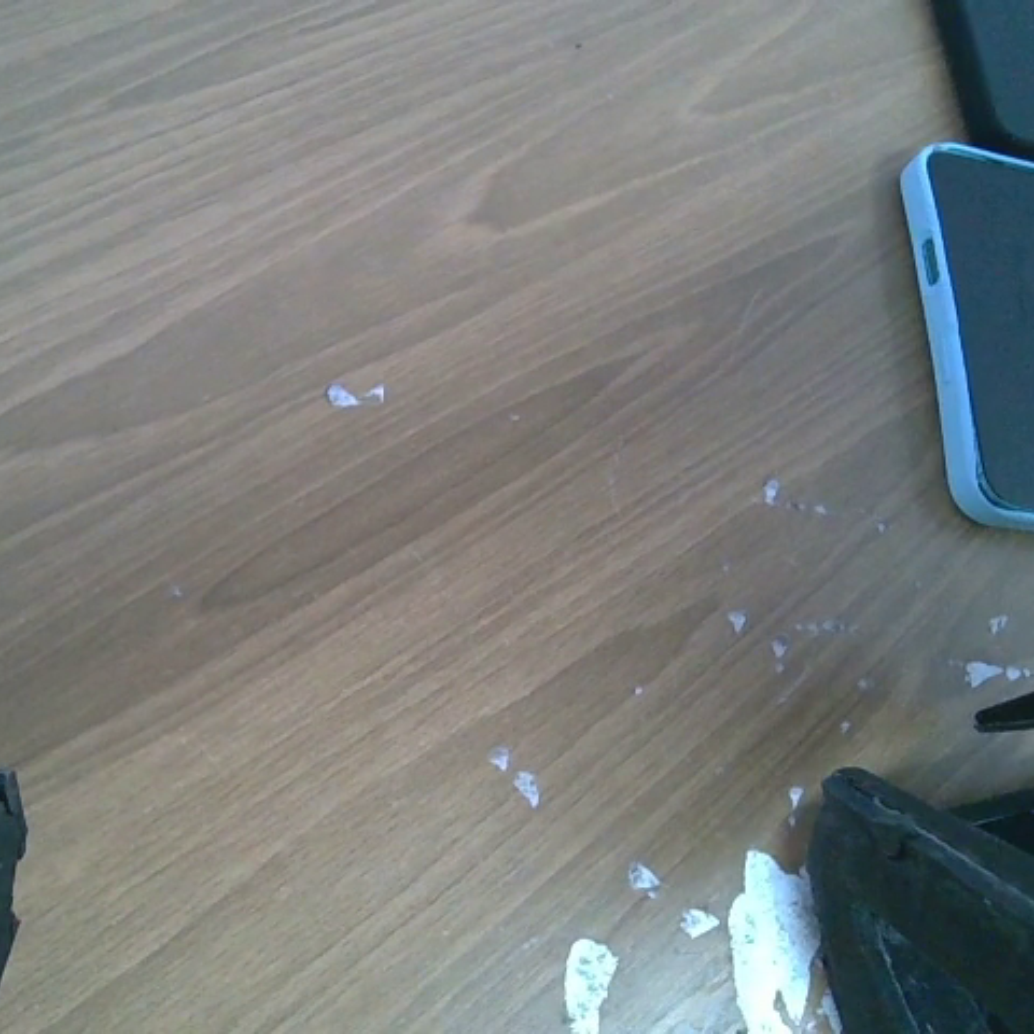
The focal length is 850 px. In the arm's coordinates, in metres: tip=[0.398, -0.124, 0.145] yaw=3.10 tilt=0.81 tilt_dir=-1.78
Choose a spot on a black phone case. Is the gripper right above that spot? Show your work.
Black phone case: pixel (1024, 54)
Where the gripper would land: (324, 832)
Offset right in the picture ≈ 0.277 m
Offset up in the picture ≈ 0.296 m
Picture right, in the arm's axes = (cos(yaw), sin(yaw)) = (cos(3.10), sin(3.10)) = (-0.999, 0.042)
Picture up, in the arm's axes = (-sin(yaw), cos(yaw)) = (-0.042, -0.999)
Move = offset right × picture right + offset up × picture up = 0.277 × (-0.999, 0.042) + 0.296 × (-0.042, -0.999) = (-0.289, -0.284) m
Target = tip + move = (0.398, -0.124) + (-0.289, -0.284) = (0.109, -0.408) m
Length of the move = √((-0.289)² + (-0.284)²) = 0.405 m
Lined up (within 0.02 m)? 0.405 ≥ 0.02, so no
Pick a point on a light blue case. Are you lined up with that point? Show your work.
Light blue case: pixel (972, 494)
Where the gripper would land: (324, 832)
Offset right in the picture ≈ 0.208 m
Offset up in the picture ≈ 0.101 m
Picture right, in the arm's axes = (cos(yaw), sin(yaw)) = (cos(3.10), sin(3.10)) = (-0.999, 0.042)
Picture up, in the arm's axes = (-sin(yaw), cos(yaw)) = (-0.042, -0.999)
Move = offset right × picture right + offset up × picture up = 0.208 × (-0.999, 0.042) + 0.101 × (-0.042, -0.999) = (-0.212, -0.092) m
Target = tip + move = (0.398, -0.124) + (-0.212, -0.092) = (0.186, -0.216) m
Length of the move = √((-0.212)² + (-0.092)²) = 0.231 m
Lined up (within 0.02 m)? 0.231 ≥ 0.02, so no
